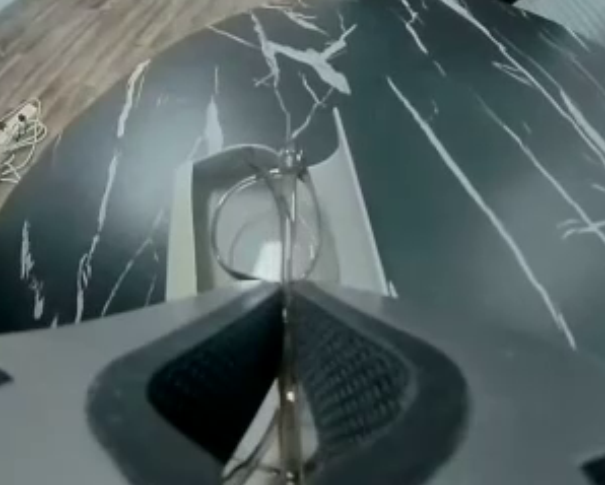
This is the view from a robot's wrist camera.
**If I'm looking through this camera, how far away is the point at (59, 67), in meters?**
1.030 m

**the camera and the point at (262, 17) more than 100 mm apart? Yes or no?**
yes

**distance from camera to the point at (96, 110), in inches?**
7.4 in

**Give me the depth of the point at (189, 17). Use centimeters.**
119.4 cm

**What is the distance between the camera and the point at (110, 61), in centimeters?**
106.7 cm

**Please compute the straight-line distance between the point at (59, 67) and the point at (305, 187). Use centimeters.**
161.0 cm

